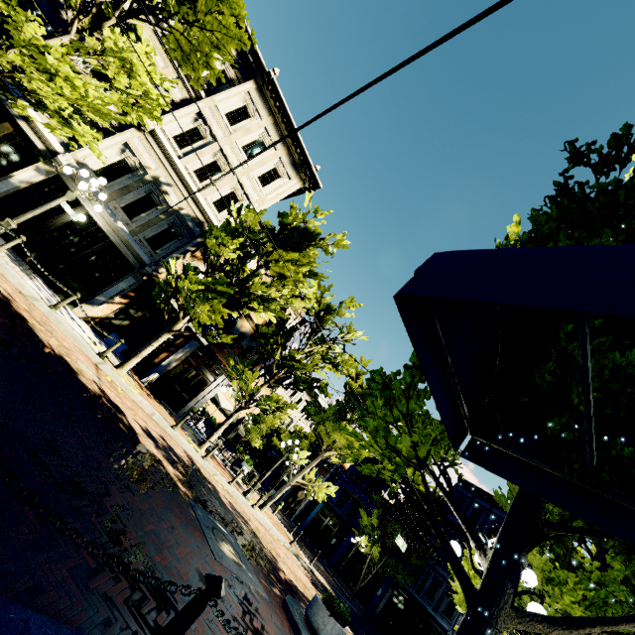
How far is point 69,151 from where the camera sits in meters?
12.9

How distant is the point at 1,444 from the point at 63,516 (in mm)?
983

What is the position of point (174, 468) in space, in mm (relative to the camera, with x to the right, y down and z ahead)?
(-3891, 4107, 8617)

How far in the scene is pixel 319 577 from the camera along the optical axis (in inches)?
727

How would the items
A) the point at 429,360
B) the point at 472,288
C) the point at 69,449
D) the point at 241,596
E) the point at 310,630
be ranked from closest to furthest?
1. the point at 472,288
2. the point at 429,360
3. the point at 69,449
4. the point at 241,596
5. the point at 310,630

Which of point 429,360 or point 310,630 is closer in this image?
point 429,360

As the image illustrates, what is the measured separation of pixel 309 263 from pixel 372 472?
10.1 metres

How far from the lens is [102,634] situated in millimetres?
2572

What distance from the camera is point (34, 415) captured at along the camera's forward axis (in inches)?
170

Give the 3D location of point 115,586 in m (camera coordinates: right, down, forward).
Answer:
(-1.98, 2.64, 3.12)

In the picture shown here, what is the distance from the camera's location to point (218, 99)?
15.5 m

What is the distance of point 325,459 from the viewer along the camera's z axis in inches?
1511

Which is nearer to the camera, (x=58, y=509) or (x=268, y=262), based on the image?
(x=58, y=509)

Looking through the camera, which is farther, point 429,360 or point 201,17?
point 201,17

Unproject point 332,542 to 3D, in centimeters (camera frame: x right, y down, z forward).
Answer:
(140, 2049, 2895)

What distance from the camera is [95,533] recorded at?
11.5 ft

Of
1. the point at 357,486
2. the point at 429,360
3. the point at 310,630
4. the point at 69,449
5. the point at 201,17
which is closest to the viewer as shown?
the point at 429,360

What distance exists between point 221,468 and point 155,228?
12.4 metres

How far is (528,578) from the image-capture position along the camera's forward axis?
4.72m

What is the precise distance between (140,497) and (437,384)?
5265 mm

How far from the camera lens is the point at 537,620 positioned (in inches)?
115

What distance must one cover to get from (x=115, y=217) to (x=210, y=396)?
9.95 metres

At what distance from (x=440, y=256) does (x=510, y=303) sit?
86 cm
